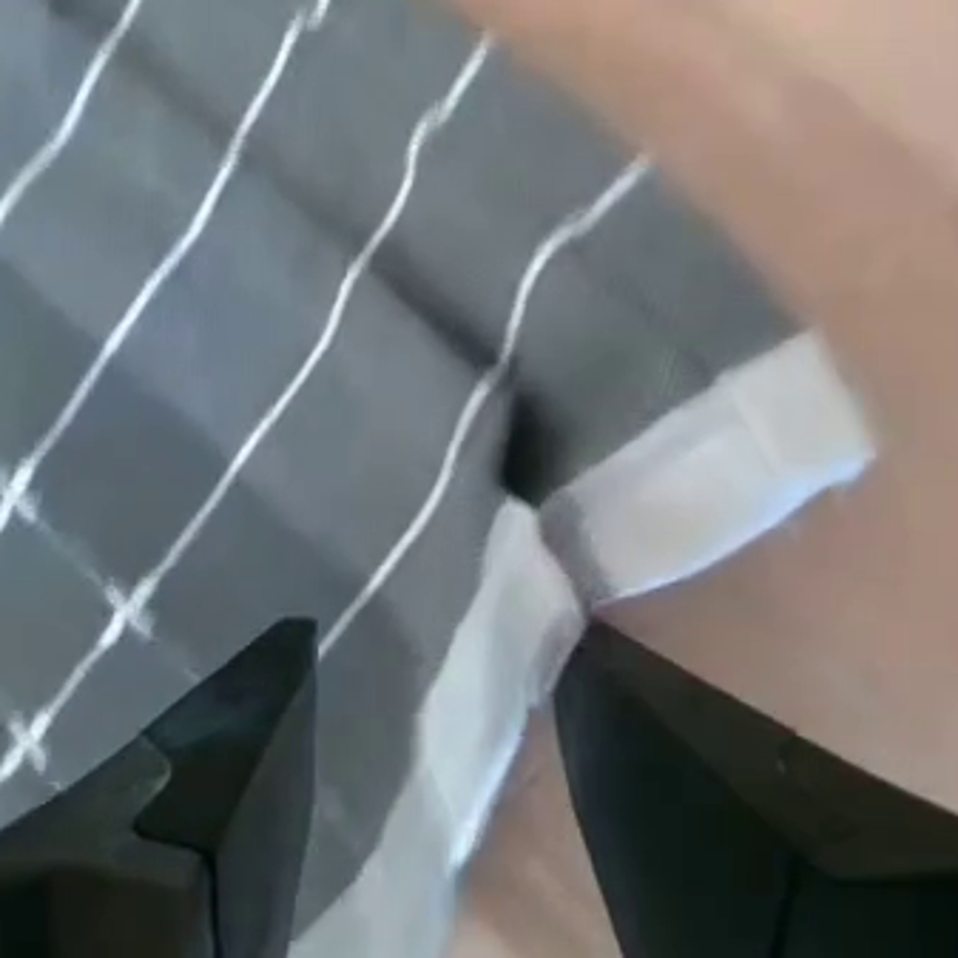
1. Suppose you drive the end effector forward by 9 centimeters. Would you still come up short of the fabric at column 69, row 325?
No.
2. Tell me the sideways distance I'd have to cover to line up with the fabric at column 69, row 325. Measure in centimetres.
6.3 to the left
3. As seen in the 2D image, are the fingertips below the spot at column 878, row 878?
No.
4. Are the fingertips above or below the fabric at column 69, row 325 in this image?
Below.
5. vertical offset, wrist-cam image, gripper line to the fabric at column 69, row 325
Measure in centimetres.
2.8 up
